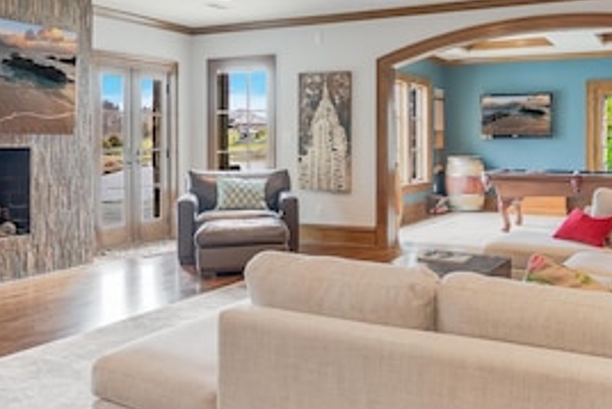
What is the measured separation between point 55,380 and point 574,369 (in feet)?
8.93

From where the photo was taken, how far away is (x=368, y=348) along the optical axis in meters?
2.00

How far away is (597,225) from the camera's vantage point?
5094 millimetres

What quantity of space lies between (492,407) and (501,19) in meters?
5.38

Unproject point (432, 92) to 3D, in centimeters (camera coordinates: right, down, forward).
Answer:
(209, -185, 1089)

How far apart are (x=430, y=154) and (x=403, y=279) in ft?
29.8

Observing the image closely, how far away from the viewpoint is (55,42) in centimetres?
614

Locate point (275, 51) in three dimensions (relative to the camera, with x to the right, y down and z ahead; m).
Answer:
(-0.35, -1.81, 7.88)

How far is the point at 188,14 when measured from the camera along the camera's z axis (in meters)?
7.51

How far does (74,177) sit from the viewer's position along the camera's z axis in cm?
655

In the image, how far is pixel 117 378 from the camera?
249 centimetres

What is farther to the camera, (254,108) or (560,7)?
(254,108)

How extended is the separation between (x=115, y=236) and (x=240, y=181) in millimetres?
1850

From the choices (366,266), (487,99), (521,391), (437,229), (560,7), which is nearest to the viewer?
(521,391)

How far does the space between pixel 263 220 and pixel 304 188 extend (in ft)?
5.55

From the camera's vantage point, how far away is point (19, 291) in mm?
5709

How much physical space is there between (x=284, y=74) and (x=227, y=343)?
5944 millimetres

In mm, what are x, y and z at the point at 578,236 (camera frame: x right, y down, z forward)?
(2079, 232, 5096)

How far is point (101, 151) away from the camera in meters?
7.44

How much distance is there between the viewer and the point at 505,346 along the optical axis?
1868 millimetres

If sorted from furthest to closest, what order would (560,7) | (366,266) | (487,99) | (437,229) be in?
(487,99), (437,229), (560,7), (366,266)

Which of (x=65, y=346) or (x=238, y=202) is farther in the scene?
(x=238, y=202)

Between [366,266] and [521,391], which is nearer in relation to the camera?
[521,391]
